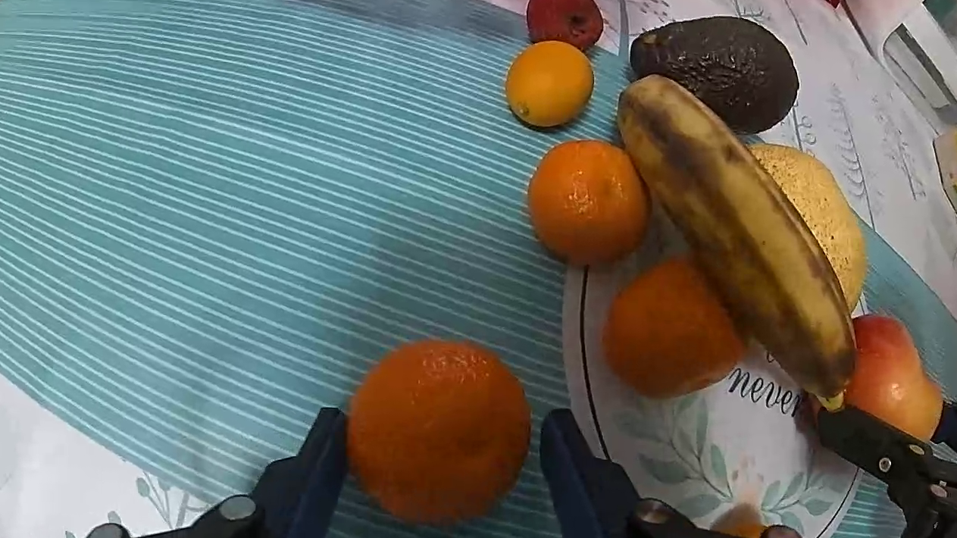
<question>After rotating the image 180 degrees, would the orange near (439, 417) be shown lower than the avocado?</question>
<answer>no</answer>
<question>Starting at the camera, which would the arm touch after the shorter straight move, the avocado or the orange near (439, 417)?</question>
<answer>the orange</answer>
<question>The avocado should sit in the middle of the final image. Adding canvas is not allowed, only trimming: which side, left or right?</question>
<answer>left</answer>
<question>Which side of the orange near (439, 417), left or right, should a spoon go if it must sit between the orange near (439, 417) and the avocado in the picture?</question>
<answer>right</answer>
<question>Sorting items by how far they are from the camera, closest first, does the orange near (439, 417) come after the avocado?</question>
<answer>no</answer>
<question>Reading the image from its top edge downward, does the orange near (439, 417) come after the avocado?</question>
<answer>yes</answer>
